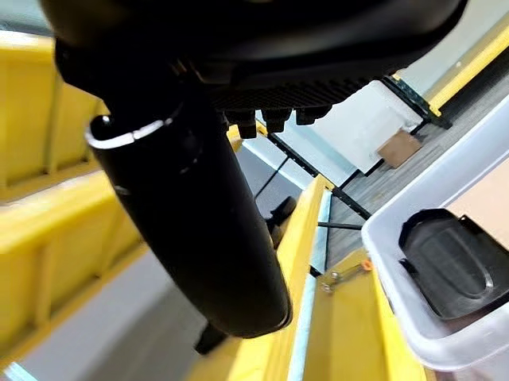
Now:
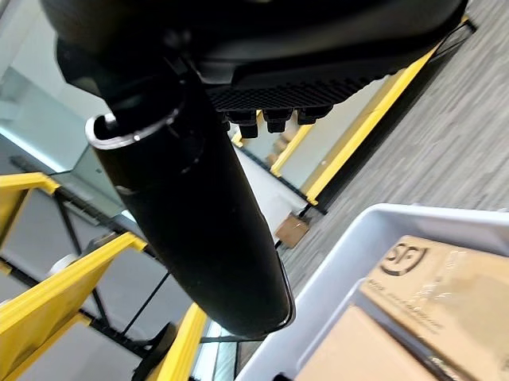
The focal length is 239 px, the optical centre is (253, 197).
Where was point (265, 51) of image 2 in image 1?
on the gripper
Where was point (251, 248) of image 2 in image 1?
on the gripper
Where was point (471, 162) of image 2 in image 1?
out of view
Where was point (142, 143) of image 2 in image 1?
on the gripper
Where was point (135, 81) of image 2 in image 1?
on the gripper
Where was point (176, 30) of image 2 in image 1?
on the gripper
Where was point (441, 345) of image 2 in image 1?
out of view
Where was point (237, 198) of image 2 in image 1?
on the gripper
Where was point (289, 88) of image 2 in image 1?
on the gripper
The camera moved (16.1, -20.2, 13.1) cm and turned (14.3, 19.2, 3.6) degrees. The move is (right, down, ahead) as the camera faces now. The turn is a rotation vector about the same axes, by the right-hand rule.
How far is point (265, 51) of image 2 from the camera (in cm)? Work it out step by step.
Match in image 1: it moves with the camera, so can't triangulate
Estimated depth ≈ 4.7 cm
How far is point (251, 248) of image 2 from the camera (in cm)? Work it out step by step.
Match in image 1: it moves with the camera, so can't triangulate
Estimated depth ≈ 6.6 cm
